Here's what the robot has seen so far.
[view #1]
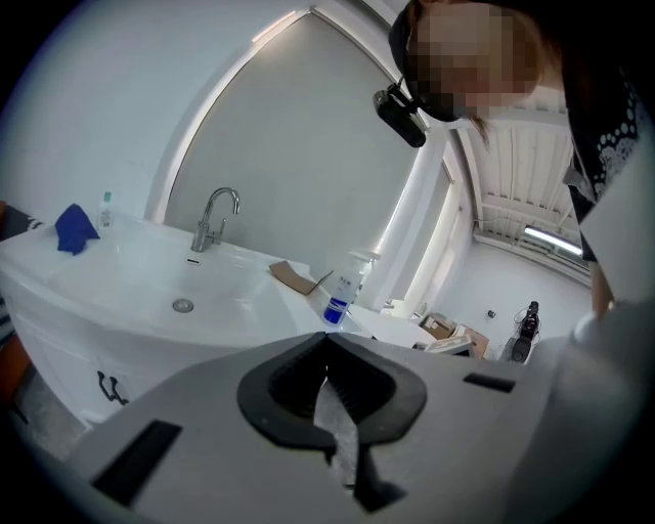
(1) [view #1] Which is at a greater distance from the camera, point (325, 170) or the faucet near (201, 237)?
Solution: point (325, 170)
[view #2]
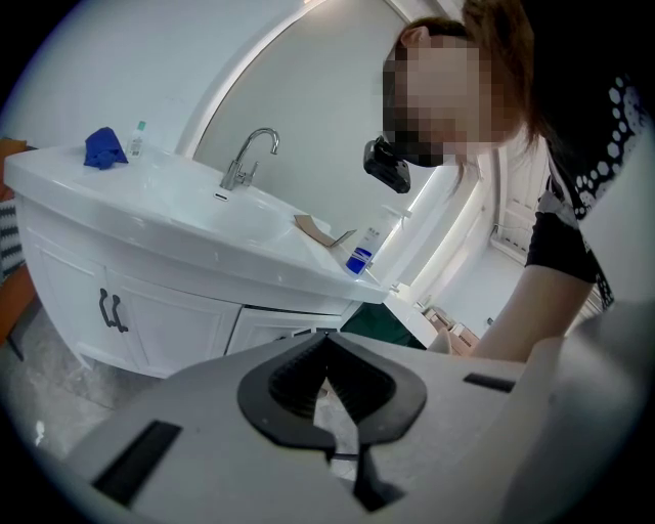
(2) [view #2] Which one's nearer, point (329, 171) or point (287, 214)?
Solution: point (287, 214)
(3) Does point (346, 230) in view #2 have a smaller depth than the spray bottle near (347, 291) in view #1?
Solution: no
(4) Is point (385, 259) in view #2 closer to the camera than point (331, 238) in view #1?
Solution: no
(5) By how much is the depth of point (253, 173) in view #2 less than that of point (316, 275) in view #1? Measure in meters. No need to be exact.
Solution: 0.63 meters
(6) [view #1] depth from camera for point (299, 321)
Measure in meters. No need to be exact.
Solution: 0.41 meters
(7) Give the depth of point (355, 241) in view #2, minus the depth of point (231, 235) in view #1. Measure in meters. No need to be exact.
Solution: 0.52 meters
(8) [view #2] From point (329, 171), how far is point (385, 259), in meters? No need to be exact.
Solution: 0.96 meters
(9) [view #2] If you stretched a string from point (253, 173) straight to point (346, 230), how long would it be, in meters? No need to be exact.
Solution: 0.79 meters
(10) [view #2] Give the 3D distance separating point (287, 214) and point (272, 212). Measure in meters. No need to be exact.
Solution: 0.07 meters
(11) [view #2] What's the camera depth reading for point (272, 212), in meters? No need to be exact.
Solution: 0.59 meters
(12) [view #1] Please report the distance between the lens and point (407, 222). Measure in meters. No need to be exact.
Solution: 1.31 meters
